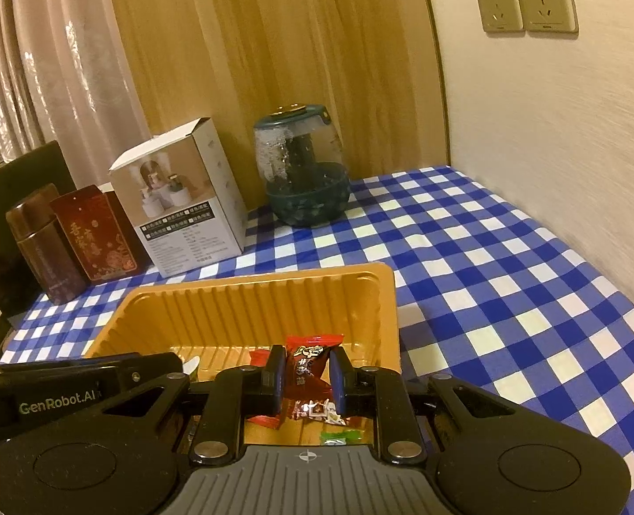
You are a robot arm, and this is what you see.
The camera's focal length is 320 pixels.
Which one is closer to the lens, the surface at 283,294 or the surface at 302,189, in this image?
The surface at 283,294.
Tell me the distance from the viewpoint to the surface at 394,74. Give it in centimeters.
About 48.6 cm.
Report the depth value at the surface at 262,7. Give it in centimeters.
About 39.8 cm.
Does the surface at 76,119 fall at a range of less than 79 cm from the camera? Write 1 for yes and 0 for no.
0
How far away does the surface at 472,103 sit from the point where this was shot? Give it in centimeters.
About 44.7 cm.
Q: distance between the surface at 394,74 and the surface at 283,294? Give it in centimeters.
About 43.0 cm.
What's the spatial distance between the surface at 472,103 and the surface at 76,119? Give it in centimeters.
About 152.0 cm.
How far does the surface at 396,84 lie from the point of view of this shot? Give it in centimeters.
About 49.6 cm.
